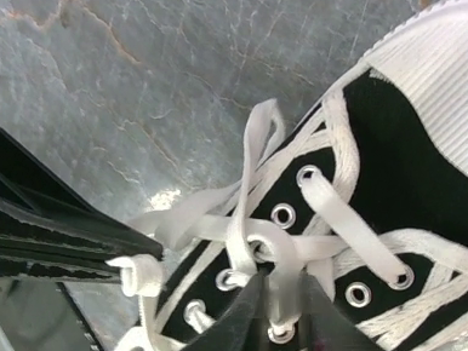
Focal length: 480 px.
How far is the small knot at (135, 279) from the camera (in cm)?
14.8
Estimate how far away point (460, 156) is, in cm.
14.0
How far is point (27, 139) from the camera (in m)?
0.349
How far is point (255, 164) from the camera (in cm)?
16.7
